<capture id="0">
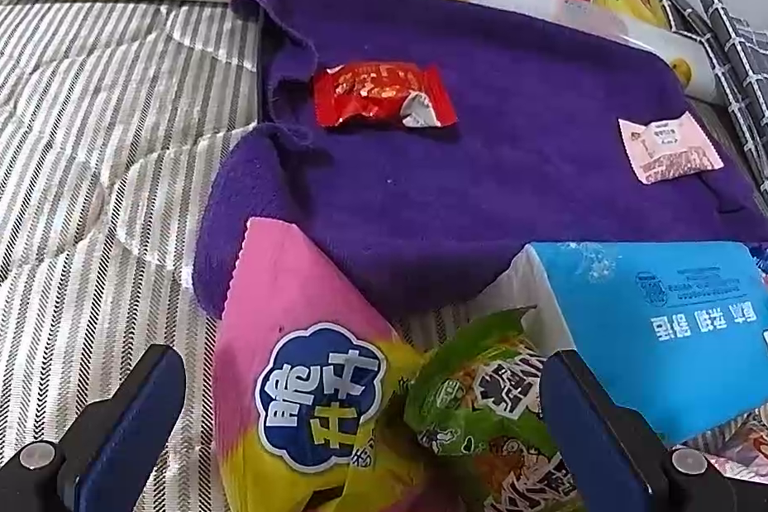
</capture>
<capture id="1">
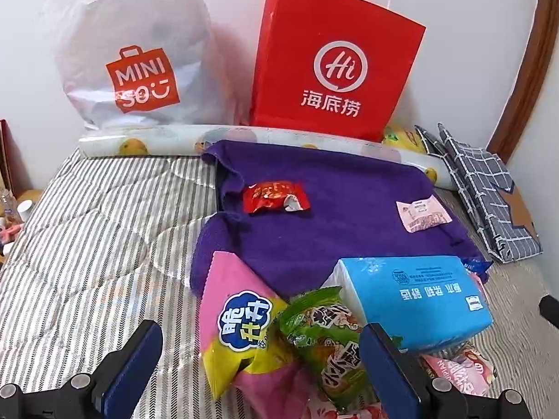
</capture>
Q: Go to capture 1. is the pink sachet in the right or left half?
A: Right.
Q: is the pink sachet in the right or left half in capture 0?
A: Right.
